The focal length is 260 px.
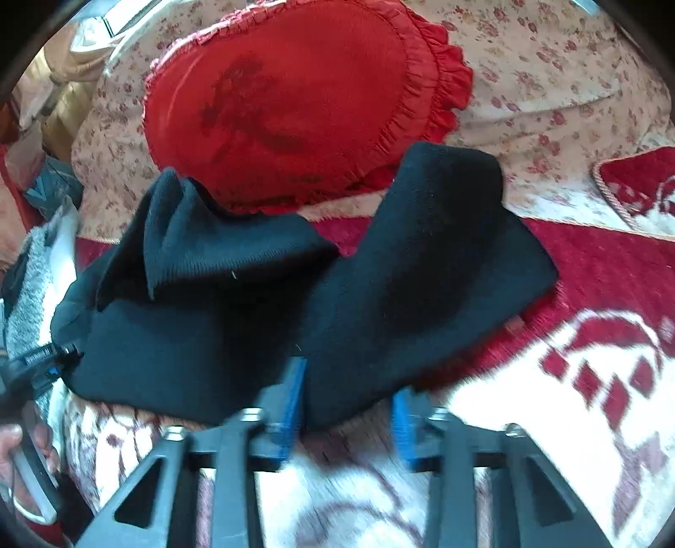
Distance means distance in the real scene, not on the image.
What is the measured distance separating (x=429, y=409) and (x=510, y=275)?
8.7 cm

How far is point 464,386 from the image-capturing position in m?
0.108

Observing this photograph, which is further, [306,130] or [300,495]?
[306,130]

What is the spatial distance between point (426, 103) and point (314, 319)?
24.6 centimetres

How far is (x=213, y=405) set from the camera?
12.8 cm

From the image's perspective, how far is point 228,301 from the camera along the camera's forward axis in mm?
170

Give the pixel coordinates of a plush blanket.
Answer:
(568, 380)

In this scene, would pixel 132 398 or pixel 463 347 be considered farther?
pixel 132 398

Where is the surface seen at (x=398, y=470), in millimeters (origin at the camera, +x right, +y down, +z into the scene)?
(27, 77, 97)

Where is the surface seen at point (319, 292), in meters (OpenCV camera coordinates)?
(-0.012, -0.004, 0.154)

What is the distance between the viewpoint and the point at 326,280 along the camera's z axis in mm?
160

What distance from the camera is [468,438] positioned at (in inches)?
2.48

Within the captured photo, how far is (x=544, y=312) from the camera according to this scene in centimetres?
11.3

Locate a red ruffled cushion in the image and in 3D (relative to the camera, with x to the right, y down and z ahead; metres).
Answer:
(296, 98), at (-0.041, -0.195, 0.194)

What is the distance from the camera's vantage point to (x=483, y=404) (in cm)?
10.0

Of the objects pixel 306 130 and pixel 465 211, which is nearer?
pixel 465 211

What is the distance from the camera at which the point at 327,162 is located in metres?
0.247

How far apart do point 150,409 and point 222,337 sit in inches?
3.18

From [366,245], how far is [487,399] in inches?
3.65
